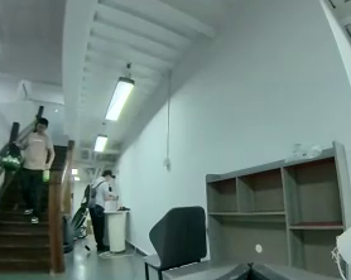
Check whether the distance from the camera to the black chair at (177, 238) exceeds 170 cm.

nope

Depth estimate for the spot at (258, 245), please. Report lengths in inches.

It's 35.6 in away.

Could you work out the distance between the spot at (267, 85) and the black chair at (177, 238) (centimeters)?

About 113.9 cm.

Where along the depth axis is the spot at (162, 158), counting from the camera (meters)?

2.416 m, roughly.

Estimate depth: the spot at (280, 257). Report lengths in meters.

Close to 0.752 m.

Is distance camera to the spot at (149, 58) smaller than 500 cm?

yep

